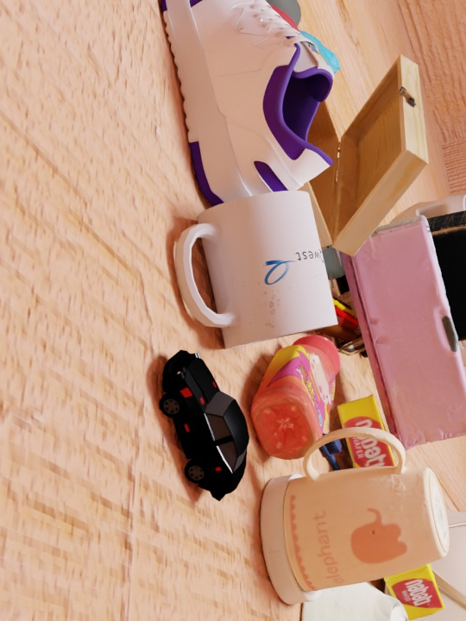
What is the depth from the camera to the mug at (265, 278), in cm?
55.8
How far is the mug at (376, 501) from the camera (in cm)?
57.0
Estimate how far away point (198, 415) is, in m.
0.459
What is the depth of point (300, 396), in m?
0.621
